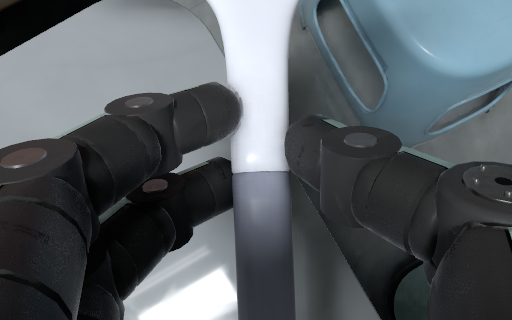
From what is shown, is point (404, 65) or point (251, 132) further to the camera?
point (404, 65)

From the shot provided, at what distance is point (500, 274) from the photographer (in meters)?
0.069

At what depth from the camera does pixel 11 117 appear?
268mm

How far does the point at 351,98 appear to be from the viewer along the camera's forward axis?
2.457 feet

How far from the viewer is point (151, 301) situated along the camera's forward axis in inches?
9.78

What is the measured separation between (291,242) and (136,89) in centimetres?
17.0

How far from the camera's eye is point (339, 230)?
77.7 centimetres

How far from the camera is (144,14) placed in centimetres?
27.4

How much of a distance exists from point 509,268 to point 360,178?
4.8 centimetres

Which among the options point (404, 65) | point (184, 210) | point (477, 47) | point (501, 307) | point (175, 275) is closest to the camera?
point (501, 307)

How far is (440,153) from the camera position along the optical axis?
0.787 metres

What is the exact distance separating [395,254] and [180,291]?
2.006 ft

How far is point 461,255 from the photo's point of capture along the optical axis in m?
0.078

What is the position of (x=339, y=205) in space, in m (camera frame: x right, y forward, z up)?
(0.025, 0.123, -0.014)

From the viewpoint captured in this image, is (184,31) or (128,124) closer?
(128,124)

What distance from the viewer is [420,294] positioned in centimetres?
57.5

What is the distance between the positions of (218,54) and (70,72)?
0.100 m

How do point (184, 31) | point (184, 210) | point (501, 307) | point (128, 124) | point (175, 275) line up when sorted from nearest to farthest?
point (501, 307), point (128, 124), point (184, 210), point (175, 275), point (184, 31)

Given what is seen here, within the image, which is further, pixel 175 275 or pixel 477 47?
pixel 477 47

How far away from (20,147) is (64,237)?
3.7 cm

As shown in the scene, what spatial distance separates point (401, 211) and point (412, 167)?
0.040 feet

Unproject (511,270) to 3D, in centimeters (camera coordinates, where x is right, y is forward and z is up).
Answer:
(4.4, 6.9, -1.9)

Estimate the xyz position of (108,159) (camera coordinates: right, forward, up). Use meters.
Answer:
(-0.038, 0.103, 0.000)
